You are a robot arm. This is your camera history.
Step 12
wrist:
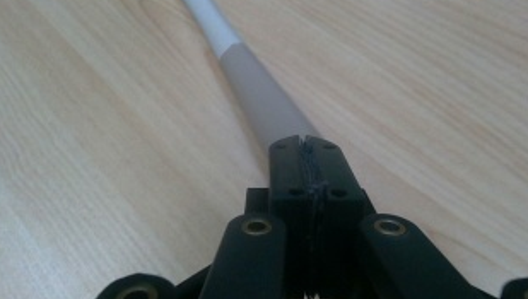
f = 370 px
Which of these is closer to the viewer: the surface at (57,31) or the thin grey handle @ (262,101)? the thin grey handle @ (262,101)
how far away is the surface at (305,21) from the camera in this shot 19.8 centimetres
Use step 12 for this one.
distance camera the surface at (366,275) 7.1 centimetres
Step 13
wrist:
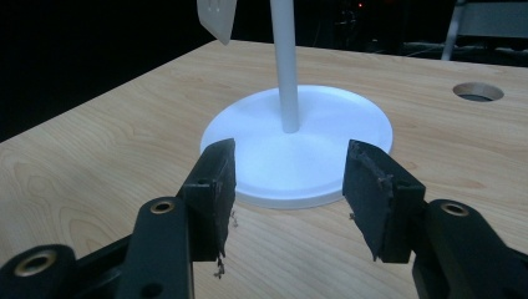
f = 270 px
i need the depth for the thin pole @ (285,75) 26.0 centimetres
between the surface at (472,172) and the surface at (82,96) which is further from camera the surface at (82,96)
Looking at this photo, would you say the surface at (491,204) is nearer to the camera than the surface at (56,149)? yep
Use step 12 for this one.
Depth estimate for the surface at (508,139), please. 15.7 centimetres
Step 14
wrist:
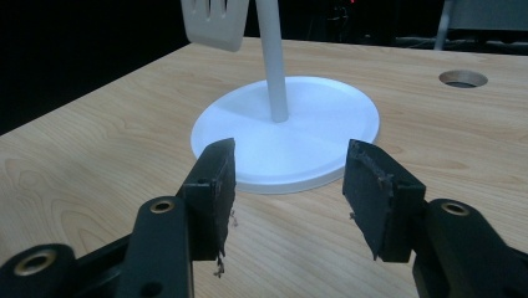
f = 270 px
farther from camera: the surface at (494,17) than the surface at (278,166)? yep
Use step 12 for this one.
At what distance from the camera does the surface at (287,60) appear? 18.2 centimetres
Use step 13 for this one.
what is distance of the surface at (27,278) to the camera 4.9 centimetres
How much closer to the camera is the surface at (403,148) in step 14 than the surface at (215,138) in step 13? 5.7 centimetres
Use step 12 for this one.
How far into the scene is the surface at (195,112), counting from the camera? 16.5 centimetres
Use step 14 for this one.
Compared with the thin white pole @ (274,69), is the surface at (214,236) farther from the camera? nope
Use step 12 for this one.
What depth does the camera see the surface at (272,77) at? 17.0 centimetres
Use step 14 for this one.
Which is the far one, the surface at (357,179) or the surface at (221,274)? the surface at (221,274)
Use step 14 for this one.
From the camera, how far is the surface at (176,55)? 59.8 centimetres
